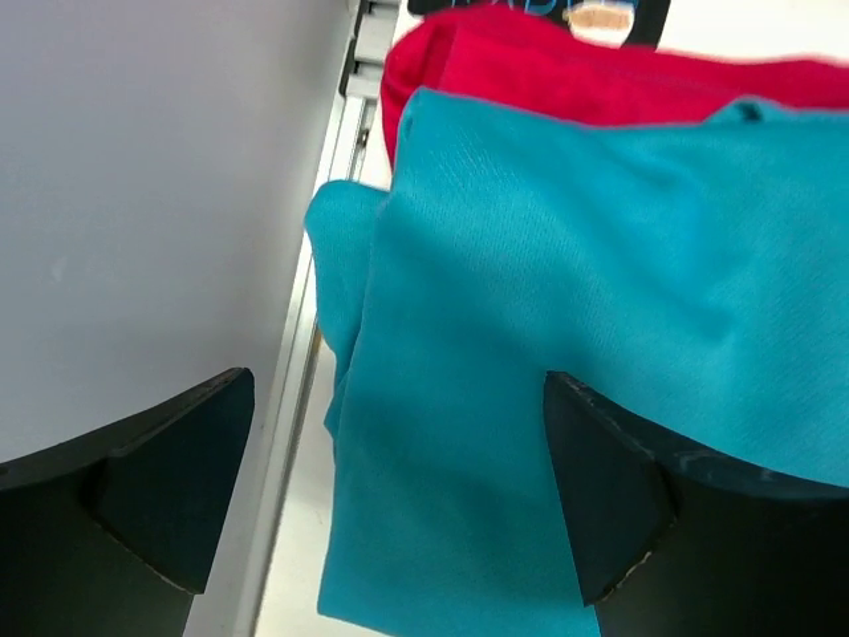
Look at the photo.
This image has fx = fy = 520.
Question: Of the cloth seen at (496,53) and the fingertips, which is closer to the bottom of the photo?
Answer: the fingertips

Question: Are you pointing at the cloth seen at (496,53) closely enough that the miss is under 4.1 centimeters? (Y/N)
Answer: N

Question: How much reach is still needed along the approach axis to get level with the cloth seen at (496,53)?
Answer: about 0.124 meters

